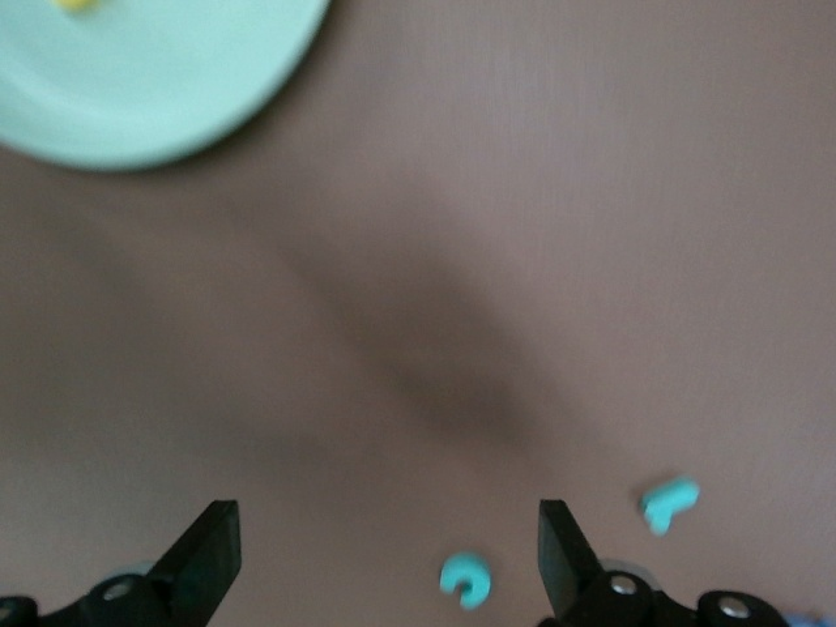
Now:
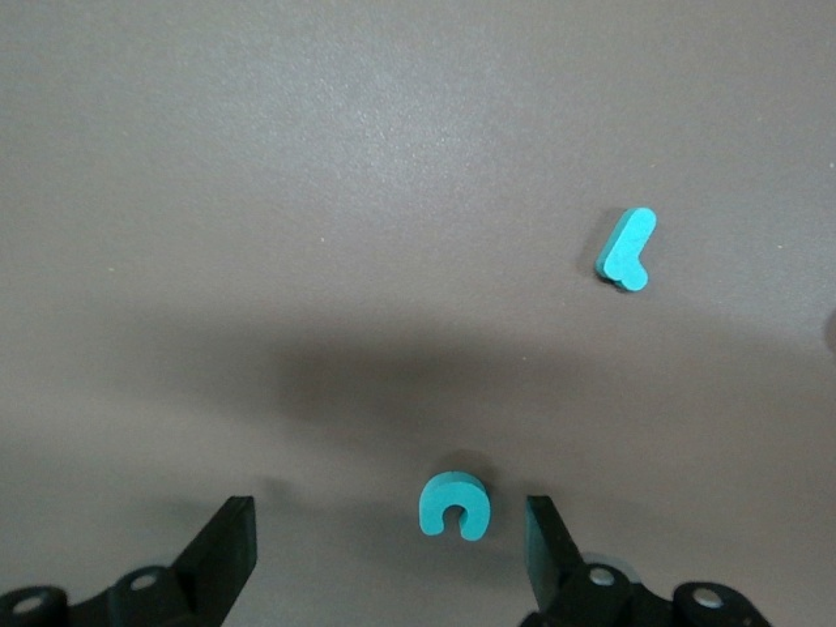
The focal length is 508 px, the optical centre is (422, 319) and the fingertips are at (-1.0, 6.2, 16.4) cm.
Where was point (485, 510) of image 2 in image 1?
[486, 587]
